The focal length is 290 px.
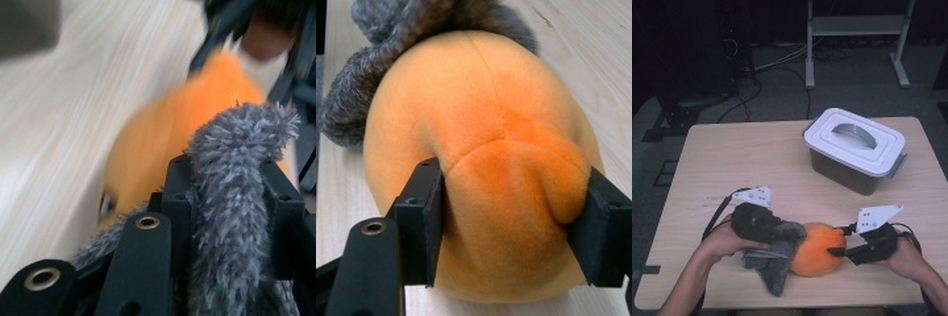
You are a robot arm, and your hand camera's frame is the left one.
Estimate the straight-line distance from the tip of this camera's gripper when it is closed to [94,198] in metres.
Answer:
0.135

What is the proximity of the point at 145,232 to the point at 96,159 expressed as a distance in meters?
0.181

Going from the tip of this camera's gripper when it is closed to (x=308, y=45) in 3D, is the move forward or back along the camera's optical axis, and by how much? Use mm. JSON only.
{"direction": "forward", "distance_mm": 54}

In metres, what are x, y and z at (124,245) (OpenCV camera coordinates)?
(-0.007, 0.020, 0.065)

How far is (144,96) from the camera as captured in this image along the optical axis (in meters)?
0.301

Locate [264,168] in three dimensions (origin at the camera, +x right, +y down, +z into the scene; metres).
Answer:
(0.035, 0.003, 0.090)

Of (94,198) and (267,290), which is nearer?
(267,290)

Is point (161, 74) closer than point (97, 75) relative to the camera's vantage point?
No

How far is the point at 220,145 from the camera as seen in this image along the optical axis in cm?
8.9

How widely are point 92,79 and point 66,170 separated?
112mm

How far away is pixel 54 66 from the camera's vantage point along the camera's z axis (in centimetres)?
30.2

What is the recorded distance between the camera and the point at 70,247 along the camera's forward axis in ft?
0.653

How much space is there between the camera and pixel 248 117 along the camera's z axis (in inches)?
3.80

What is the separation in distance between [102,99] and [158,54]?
10.8cm

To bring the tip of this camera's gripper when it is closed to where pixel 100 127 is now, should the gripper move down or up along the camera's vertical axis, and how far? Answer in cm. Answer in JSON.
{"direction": "up", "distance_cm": 3.5}

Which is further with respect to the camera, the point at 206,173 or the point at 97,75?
the point at 97,75

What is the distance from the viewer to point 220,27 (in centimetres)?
17.6

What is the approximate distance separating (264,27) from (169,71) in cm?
14.4

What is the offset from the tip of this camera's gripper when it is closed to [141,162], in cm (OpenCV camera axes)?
(-3.1, -0.6, 1.5)

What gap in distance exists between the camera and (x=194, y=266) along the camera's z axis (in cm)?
7.5

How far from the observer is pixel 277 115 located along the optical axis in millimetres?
101

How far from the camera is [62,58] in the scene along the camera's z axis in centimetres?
31.2

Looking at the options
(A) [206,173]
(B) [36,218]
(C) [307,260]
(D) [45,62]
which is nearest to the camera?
(C) [307,260]

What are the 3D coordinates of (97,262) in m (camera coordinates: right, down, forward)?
(-0.014, 0.025, 0.072)

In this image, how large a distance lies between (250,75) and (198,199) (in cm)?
32.5

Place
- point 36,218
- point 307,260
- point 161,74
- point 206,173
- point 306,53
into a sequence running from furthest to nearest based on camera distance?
point 161,74 > point 36,218 > point 306,53 > point 206,173 > point 307,260
